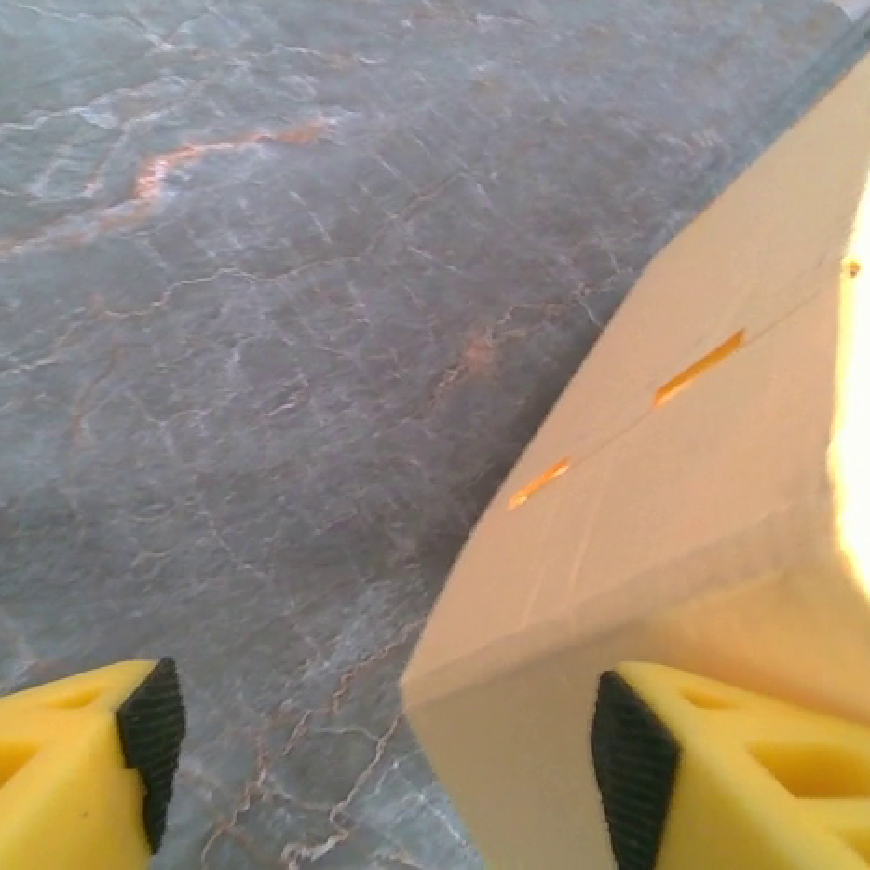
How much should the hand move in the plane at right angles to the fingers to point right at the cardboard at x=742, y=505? right by 0.041 m, up by 0.027 m
